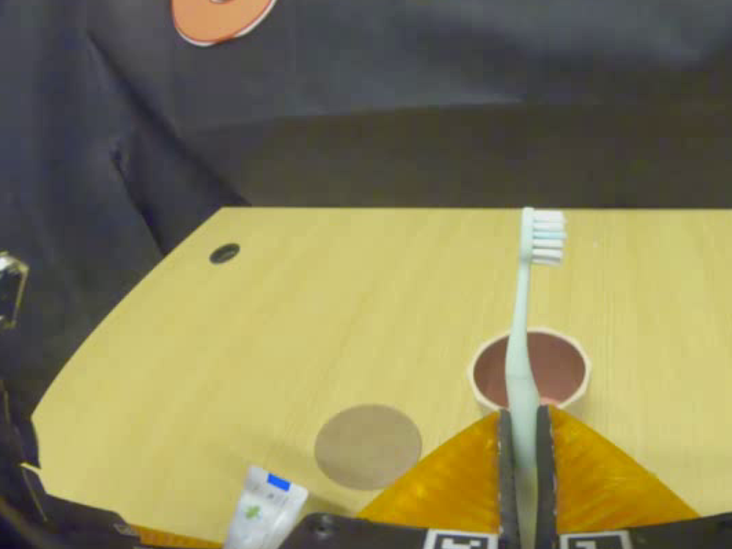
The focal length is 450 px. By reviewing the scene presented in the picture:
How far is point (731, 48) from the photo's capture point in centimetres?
27.2

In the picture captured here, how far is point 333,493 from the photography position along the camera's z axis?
0.299 meters

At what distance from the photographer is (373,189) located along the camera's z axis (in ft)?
2.075

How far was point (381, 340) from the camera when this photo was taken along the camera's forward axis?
16.53 inches

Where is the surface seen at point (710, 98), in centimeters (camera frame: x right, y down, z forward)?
(35.2, -21.5, 32.3)

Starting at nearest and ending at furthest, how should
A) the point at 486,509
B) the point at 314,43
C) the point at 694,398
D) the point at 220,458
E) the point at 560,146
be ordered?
the point at 486,509 → the point at 694,398 → the point at 220,458 → the point at 560,146 → the point at 314,43

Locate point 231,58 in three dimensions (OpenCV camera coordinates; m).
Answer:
(-0.243, -0.357, 0.596)

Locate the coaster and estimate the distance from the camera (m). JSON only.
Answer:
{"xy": [369, 443], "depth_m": 0.328}

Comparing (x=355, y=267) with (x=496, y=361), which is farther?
(x=355, y=267)

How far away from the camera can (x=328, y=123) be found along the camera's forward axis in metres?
0.585

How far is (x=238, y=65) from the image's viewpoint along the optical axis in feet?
1.960

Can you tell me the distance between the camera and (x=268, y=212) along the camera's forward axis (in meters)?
0.747

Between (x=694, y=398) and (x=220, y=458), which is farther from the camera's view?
(x=220, y=458)

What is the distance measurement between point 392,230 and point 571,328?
29.5cm

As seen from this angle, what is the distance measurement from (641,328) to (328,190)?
49.9 cm

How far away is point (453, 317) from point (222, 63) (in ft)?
1.849

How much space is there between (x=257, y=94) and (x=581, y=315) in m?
0.565

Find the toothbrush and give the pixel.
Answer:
[524,339]

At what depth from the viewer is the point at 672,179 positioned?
1.373ft
